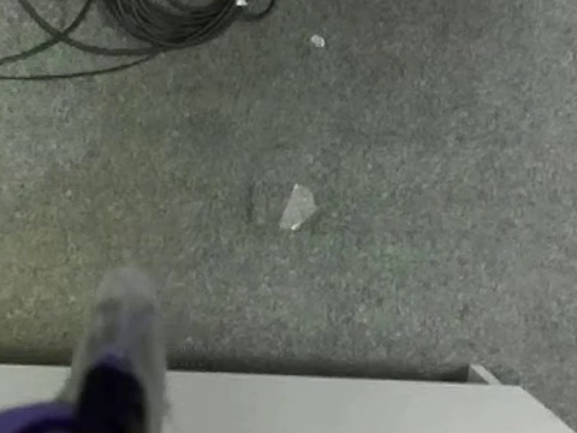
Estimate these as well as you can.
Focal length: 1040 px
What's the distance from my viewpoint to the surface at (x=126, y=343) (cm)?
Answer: approx. 14.1 cm
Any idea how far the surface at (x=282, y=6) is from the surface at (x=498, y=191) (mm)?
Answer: approx. 353 mm
